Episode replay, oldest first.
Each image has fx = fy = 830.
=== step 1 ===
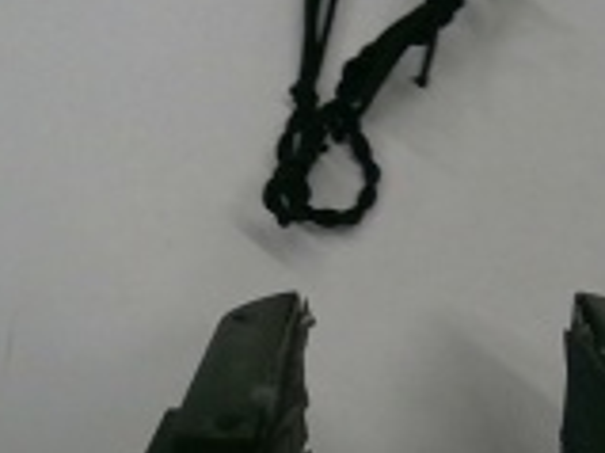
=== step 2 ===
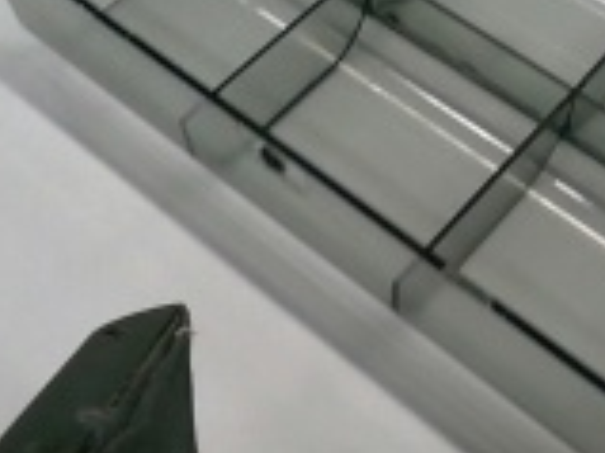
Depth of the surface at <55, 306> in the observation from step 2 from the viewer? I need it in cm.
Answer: Looks like 18.8cm.
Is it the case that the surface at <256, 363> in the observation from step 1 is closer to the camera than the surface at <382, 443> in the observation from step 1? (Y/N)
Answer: Y
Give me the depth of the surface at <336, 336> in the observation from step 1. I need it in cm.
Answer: I'd say 13.3cm.
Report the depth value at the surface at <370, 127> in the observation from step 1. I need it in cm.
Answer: About 14.5cm from the camera.
